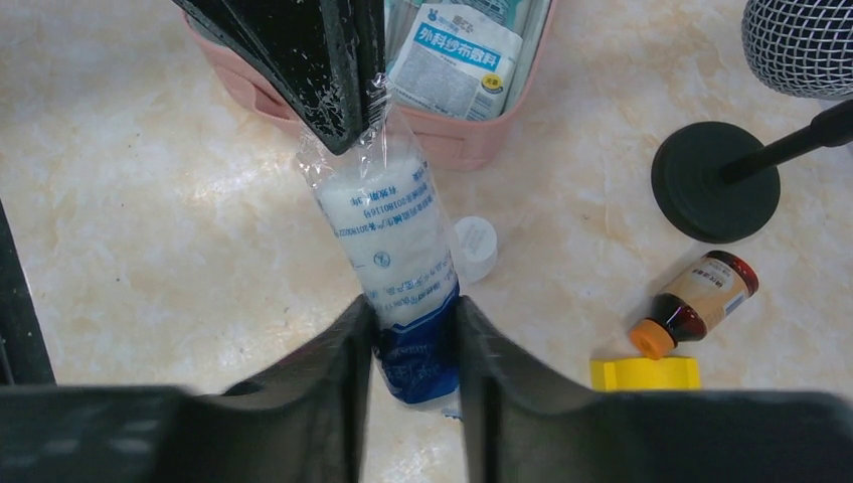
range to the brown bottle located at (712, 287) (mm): 327
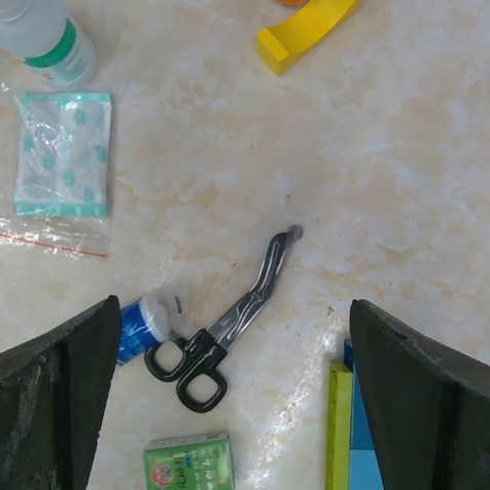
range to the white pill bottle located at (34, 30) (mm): 247
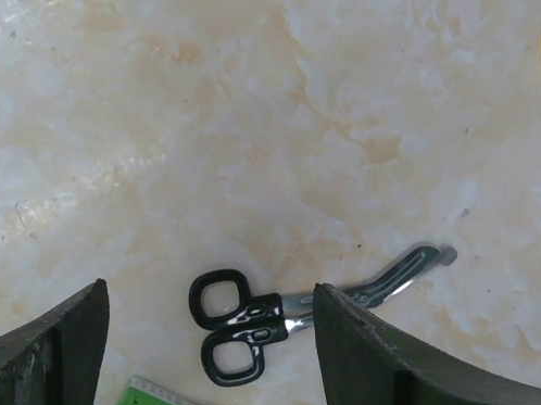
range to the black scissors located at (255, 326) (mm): 249
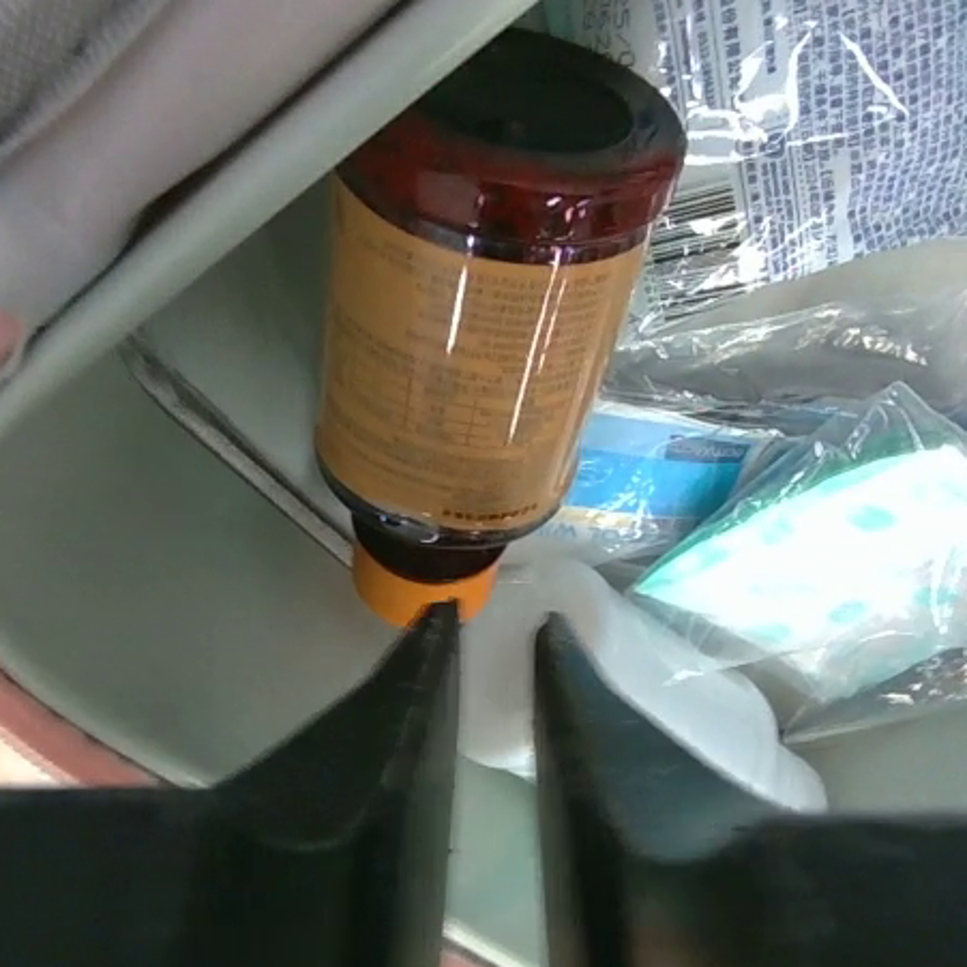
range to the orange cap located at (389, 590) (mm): 163
